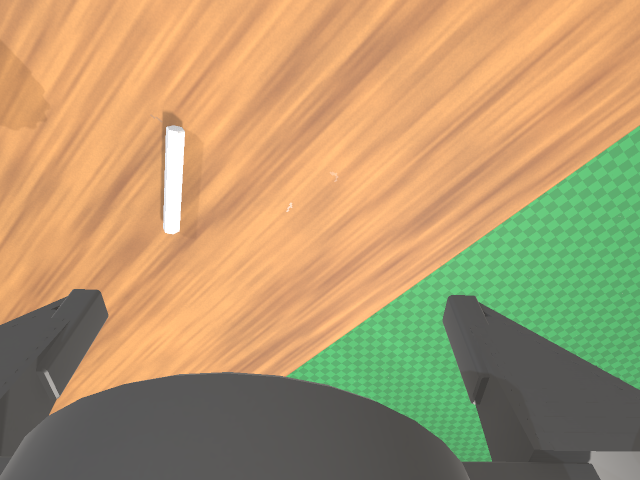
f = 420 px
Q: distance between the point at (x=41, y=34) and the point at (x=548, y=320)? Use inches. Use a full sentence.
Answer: The Euclidean distance from the point at (x=41, y=34) to the point at (x=548, y=320) measures 52.6 inches.
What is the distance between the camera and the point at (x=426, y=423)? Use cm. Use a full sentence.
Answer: The point at (x=426, y=423) appears at a camera distance of 148.7 centimeters.
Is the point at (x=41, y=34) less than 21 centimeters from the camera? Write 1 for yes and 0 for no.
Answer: 1
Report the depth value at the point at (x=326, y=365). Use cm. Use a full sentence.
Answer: The point at (x=326, y=365) appears at a camera distance of 132.2 centimeters.
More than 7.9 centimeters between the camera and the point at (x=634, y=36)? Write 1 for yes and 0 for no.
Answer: 1
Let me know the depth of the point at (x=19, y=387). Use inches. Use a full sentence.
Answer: Looking through the camera, the point at (x=19, y=387) is about 3.2 inches away.
